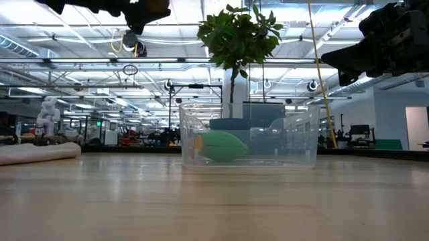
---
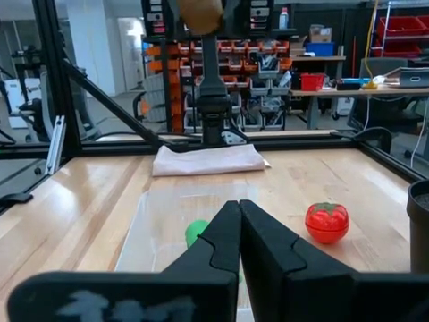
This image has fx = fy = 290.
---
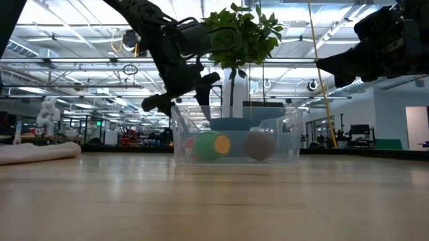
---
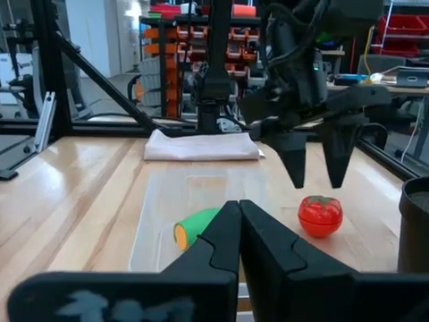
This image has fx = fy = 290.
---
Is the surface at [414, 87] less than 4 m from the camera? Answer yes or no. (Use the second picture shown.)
Yes.

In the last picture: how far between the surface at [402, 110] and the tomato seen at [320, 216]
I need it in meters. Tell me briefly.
2.82 m

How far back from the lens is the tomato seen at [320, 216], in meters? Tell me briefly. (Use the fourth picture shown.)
It's 0.35 m away.

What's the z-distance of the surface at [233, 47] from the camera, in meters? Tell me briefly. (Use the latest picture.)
That's 1.96 m.

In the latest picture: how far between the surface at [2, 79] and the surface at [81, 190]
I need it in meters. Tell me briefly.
About 3.96 m.

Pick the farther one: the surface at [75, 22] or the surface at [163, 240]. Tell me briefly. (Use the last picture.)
The surface at [75, 22] is further.

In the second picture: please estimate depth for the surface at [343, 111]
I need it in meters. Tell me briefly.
3.52 m or so.

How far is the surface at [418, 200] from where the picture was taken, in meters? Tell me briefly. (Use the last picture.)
Its depth is about 0.30 m.

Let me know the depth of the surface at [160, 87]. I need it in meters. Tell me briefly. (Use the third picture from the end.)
Its depth is about 2.43 m.

